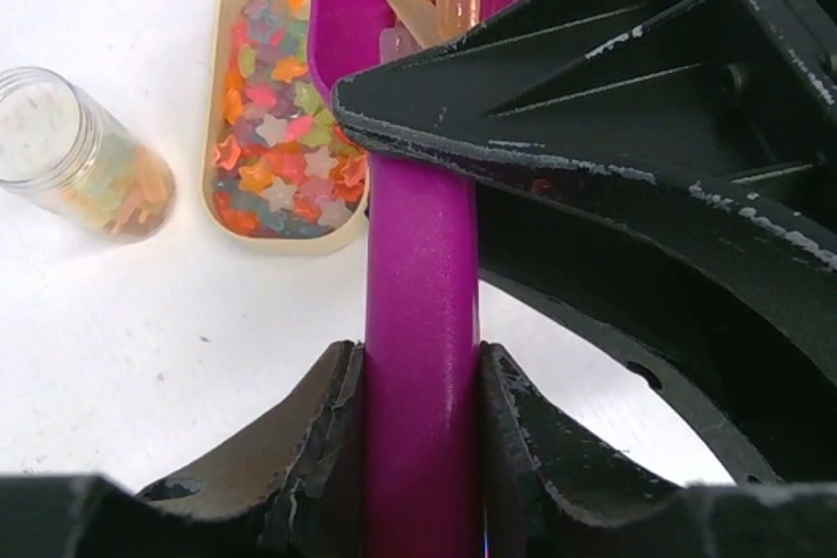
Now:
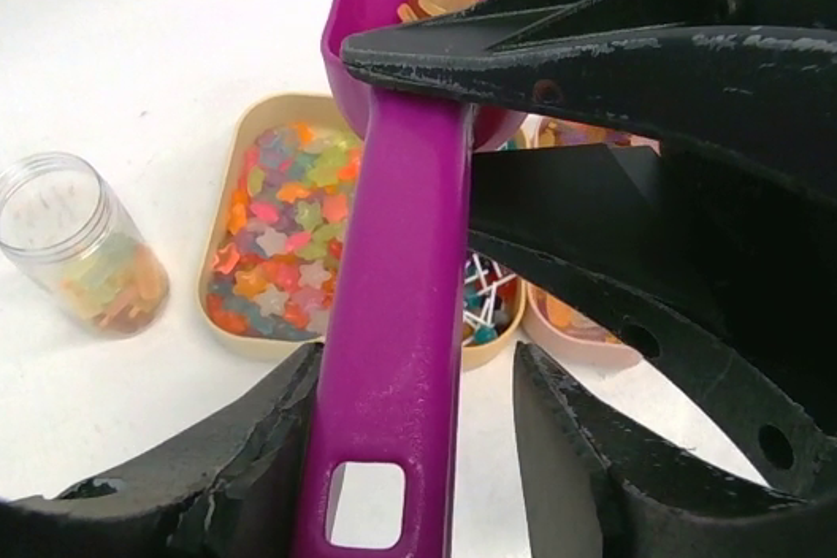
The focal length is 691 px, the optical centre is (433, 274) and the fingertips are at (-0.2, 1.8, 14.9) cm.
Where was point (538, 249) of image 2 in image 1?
[546, 293]
